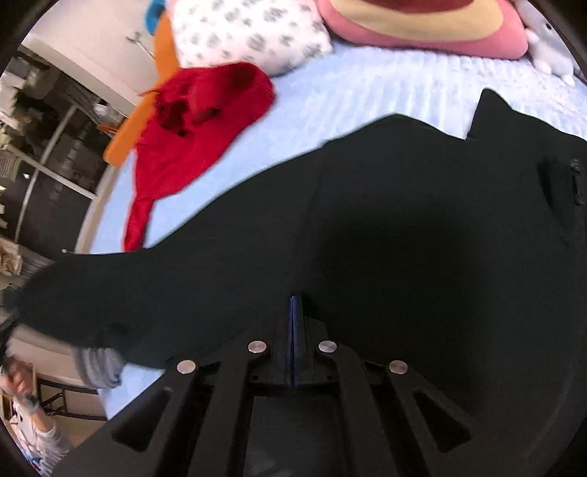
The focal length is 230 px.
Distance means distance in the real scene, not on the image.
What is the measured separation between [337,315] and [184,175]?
30.5 centimetres

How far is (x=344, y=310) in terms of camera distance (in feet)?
0.383

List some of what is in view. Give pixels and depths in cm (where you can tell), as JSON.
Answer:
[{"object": "light blue bed", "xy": [367, 95], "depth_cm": 18.4}, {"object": "pink cushion", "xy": [421, 29]}, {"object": "large black garment", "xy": [385, 205], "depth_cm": 12.5}]

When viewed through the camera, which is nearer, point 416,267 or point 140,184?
point 416,267

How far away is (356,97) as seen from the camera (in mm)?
189

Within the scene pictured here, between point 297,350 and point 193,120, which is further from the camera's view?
point 193,120

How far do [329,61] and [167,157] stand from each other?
12.77 inches

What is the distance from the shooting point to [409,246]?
11.3cm

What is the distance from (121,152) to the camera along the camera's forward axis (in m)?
0.732

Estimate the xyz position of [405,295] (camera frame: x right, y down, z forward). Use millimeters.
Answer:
(59, 28, 106)

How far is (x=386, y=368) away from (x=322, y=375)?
0.022m

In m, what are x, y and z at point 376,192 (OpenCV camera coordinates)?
(0.051, -0.031, 0.131)

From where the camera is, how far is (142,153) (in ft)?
1.250

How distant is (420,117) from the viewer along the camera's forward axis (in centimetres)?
14.3

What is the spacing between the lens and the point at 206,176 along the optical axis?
0.893 feet

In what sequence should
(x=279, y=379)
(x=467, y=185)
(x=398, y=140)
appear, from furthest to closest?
(x=398, y=140) → (x=467, y=185) → (x=279, y=379)

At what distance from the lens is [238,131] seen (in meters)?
0.272

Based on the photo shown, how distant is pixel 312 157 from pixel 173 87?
42.2cm
